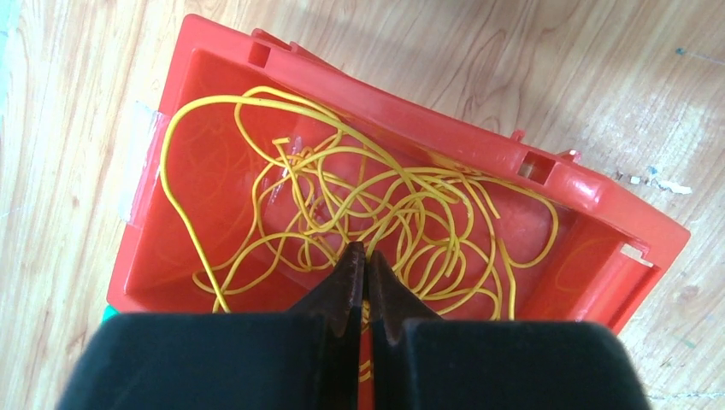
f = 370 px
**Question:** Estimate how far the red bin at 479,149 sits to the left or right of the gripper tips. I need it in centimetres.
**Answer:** From here, 2.9 cm to the right.

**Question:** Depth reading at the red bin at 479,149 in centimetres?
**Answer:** I'd say 9.5 cm.

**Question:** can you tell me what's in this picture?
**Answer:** a dark gripper is reaching into a red plastic bin holding a tangle of yellow cord, on a light wood-grain surface.

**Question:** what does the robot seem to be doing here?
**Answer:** picking up yellow cord from a bin

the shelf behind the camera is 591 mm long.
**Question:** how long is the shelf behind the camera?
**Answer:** 591 mm

